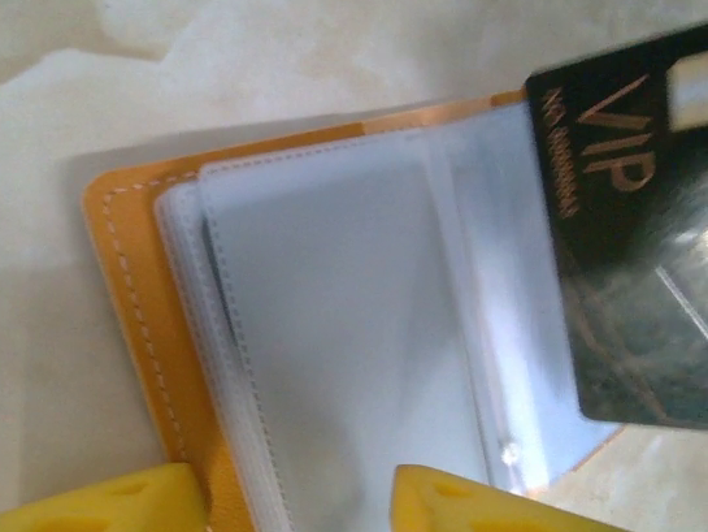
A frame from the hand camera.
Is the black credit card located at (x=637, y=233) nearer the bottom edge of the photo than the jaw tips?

no

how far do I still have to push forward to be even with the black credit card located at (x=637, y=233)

0.028 metres

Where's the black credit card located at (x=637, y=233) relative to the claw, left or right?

right

